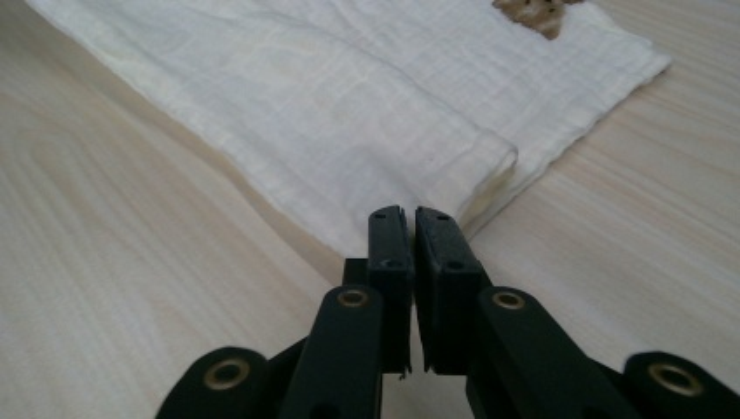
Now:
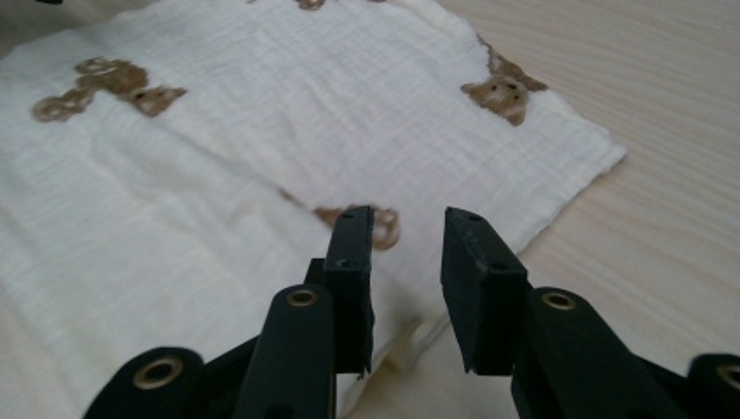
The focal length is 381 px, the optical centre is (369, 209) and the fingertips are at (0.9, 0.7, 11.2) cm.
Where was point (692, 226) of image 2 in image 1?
[738, 135]
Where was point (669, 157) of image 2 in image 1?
[717, 67]
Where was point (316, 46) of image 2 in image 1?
out of view
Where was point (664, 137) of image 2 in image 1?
[713, 46]
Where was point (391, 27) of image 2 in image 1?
out of view
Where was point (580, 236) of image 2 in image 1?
[616, 147]
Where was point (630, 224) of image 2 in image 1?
[671, 134]
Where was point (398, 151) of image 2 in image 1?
[428, 66]
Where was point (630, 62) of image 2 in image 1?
out of view
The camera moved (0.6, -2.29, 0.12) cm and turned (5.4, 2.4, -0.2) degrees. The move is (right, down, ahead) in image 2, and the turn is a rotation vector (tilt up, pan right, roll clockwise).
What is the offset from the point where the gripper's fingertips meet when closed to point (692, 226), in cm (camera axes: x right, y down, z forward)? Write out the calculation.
In image 1: (738, 135)
Lens distortion: small
With the camera's turn undone = (738, 135) rotated by (-5.4, -2.4, 0.2) degrees = (704, 175)
Disparity in y = 175 - 226 = -51 px
Pixels from centre = 175 - 209 = -34 px
Depth = (focal length · move down - pixels from centre · move ahead) / disparity = (381 · (-2.29) - (-34) · 0.12) / (-51) = (-872.49 - (-4.08)) / (-51) = -868.41 / (-51) = 17.0 cm
Right of the camera ≈ 14.6 cm
Down from the camera ≈ 0.8 cm
Offset = (right, down, depth) - fingertips = (14.6, 0.8, 17.0) - (0.9, 0.7, 11.2) = (13.7, 0.1, 5.8) cm
Would closing now pinch that exact spot? no
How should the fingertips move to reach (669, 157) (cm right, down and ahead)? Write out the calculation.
In image 1: (717, 67)
Lens distortion: small
With the camera's turn undone = (717, 67) rotated by (-5.4, -2.4, 0.2) degrees = (680, 112)
Disparity in y = 112 - 157 = -45 px
Pixels from centre = 112 - 209 = -97 px
Depth = (focal length · move down - pixels from centre · move ahead) / disparity = (381 · (-2.29) - (-97) · 0.12) / (-45) = (-872.49 - (-11.64)) / (-45) = -860.85 / (-45) = 19.1 cm
Right of the camera ≈ 15.2 cm
Down from the camera ≈ -2.6 cm
Offset = (right, down, depth) - fingertips = (15.2, -2.6, 19.1) - (0.9, 0.7, 11.2) = (14.3, -3.3, 7.9) cm
Would closing now pinch that exact spot? no
